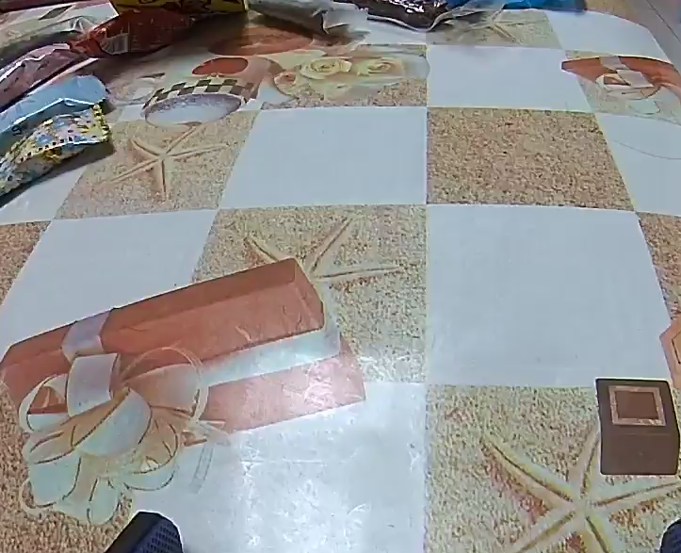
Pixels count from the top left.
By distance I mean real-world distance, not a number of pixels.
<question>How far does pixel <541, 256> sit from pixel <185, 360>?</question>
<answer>9.9 centimetres.</answer>
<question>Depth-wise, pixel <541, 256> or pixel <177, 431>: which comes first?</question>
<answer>Pixel <177, 431>.</answer>
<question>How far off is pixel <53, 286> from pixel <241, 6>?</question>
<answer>19.7 centimetres.</answer>
